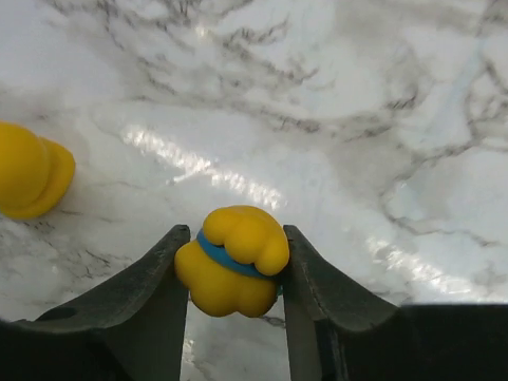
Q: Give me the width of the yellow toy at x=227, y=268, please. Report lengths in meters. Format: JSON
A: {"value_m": 0.028}
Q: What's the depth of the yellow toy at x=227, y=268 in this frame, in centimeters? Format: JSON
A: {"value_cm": 11.2}
